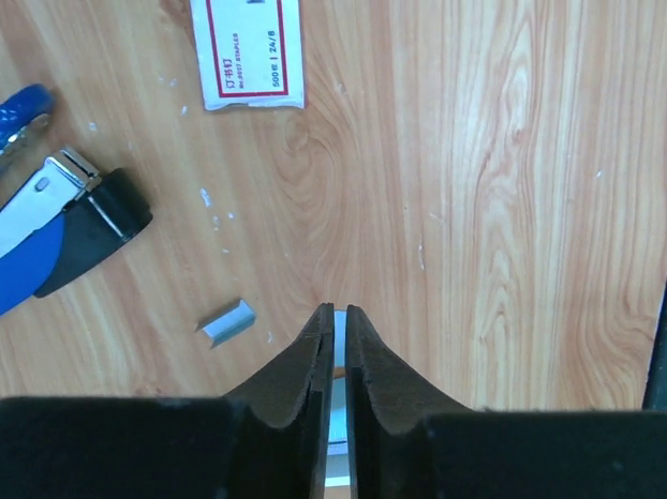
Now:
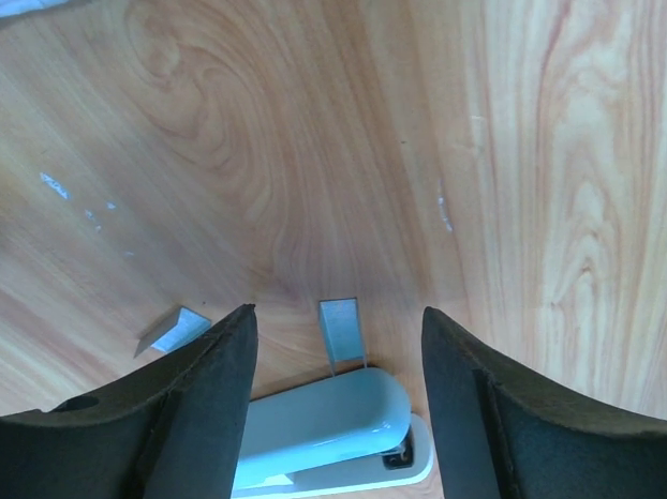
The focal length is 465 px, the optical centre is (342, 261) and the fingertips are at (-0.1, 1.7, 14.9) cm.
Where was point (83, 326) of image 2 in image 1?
[164, 304]
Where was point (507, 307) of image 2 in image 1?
[452, 336]
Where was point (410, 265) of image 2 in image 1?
[396, 290]
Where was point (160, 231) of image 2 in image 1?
[252, 238]
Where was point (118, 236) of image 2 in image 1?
[225, 237]
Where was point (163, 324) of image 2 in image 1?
[220, 312]
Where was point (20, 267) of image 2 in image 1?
[151, 248]
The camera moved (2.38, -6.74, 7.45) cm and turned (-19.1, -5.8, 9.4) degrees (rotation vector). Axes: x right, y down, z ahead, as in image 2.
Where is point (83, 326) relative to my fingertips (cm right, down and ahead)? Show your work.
In image 1: (164, 304)
Lens distortion: small
Without the rotation = (164, 304) rotated by (19.1, 5.8, -9.4) degrees = (211, 173)
Parallax in y = 173 − 326 = -153 px
Pixels from centre = 173 − 261 = -88 px
Depth = (focal length × move down − pixels from centre × move ahead) ÷ parallax = (465 × (-6.74) − (-88) × 7.45) ÷ (-153) = (-3134.1 − (-655.6)) ÷ (-153) = -2478.5 ÷ (-153) = 16.2 cm
Right of the camera = (x − centre x) × depth ÷ focal length = (83 − 342) × 16.2 ÷ 465 = -9.0 cm
Down from the camera = (y − centre y) × depth ÷ focal length = (326 − 261) × 16.2 ÷ 465 = 2.3 cm
From the fingertips = (right, down, depth) − fingertips = (-9.0, 2.3, 16.2) − (-0.1, 1.7, 14.9) = (-8.9, 0.6, 1.3) cm
Between the fingers? no
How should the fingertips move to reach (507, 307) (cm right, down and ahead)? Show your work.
In image 1: (452, 336)
Lens distortion: small
Without the rotation = (452, 336) rotated by (19.1, 5.8, -9.4) degrees = (503, 156)
Parallax in y = 156 − 307 = -151 px
Pixels from centre = 156 − 261 = -105 px
Depth = (focal length × move down − pixels from centre × move ahead) ÷ parallax = (465 × (-6.74) − (-105) × 7.45) ÷ (-151) = (-3134.1 − (-782.25)) ÷ (-151) = -2351.85 ÷ (-151) = 15.6 cm
Right of the camera = (x − centre x) × depth ÷ focal length = (507 − 342) × 15.6 ÷ 465 = 5.5 cm
Down from the camera = (y − centre y) × depth ÷ focal length = (307 − 261) × 15.6 ÷ 465 = 1.5 cm
From the fingertips = (right, down, depth) − fingertips = (5.5, 1.5, 15.6) − (-0.1, 1.7, 14.9) = (5.6, -0.2, 0.7) cm
Between the fingers? no
